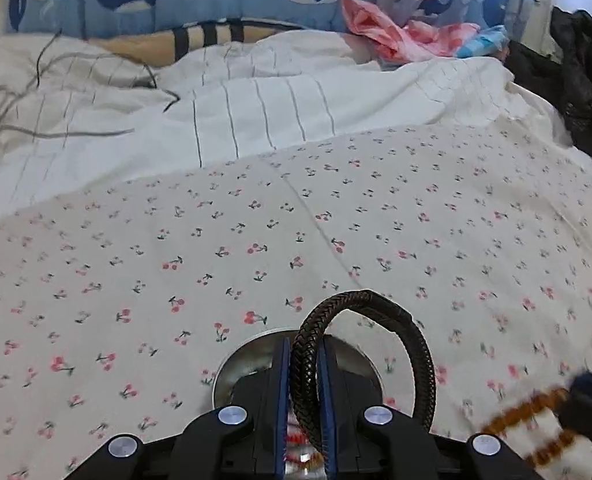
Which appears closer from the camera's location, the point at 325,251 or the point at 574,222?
the point at 325,251

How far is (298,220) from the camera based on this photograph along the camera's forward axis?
14.17 inches

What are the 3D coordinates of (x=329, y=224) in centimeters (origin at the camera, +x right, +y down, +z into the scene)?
(3.3, -1.6, 35.7)

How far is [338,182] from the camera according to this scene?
1.344 ft

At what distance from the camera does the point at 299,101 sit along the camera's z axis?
1.860 ft

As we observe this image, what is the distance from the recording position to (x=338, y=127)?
567mm

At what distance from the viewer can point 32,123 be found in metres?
0.494

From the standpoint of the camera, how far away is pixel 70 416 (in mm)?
183

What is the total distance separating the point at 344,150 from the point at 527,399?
0.368m

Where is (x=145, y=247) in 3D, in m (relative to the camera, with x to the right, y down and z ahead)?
(-0.143, 0.006, 0.319)

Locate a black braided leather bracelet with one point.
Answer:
(370,337)

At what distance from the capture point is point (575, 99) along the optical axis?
578 millimetres

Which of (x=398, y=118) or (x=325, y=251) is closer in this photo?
(x=325, y=251)

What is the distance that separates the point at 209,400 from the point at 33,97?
65.9 cm

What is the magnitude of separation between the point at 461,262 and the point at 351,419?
0.283m

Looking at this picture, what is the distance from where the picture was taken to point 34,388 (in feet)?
0.621

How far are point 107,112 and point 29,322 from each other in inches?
17.72

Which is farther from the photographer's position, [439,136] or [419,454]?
[439,136]
